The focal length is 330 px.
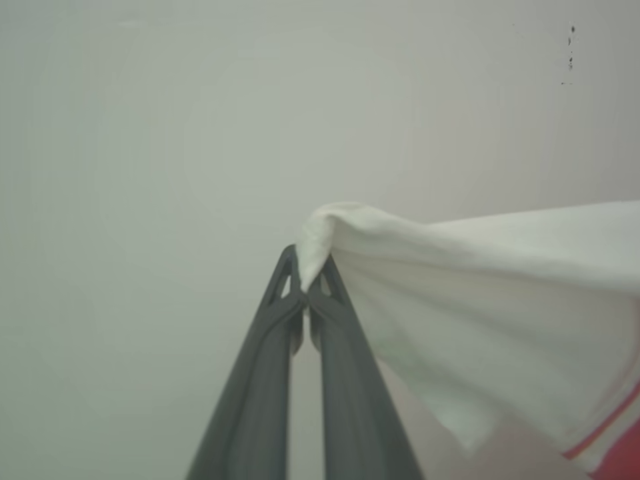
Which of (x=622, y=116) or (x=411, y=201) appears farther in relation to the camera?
(x=622, y=116)

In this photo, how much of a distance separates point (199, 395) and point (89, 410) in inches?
5.03

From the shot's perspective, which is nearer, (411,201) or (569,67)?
(411,201)

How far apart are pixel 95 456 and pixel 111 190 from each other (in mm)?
323

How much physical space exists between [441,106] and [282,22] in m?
0.191

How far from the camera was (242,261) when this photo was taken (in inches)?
14.77

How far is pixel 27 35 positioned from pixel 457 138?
1.483 ft

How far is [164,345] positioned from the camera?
389 mm

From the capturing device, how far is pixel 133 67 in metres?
0.324

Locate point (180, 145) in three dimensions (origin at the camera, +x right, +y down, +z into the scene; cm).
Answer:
(-15.0, -10.2, 34.8)

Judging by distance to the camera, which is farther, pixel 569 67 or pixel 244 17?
pixel 569 67

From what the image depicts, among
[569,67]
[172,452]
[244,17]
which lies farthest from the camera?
[172,452]

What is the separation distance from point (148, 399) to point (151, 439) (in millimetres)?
55

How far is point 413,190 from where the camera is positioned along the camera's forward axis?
1.094 ft

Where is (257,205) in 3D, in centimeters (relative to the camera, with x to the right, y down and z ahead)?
(-7.1, -3.9, 36.9)

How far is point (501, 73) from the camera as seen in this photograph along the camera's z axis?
0.357 meters

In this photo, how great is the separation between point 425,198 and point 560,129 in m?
0.210

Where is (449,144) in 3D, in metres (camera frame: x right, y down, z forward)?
(0.138, -0.103, 0.346)

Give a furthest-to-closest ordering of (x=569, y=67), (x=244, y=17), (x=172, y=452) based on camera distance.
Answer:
1. (x=172, y=452)
2. (x=569, y=67)
3. (x=244, y=17)

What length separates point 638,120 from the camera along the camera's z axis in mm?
386

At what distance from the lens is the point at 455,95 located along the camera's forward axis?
351 mm

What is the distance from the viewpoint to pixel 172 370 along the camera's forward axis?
391 millimetres

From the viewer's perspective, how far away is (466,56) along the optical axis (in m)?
0.348
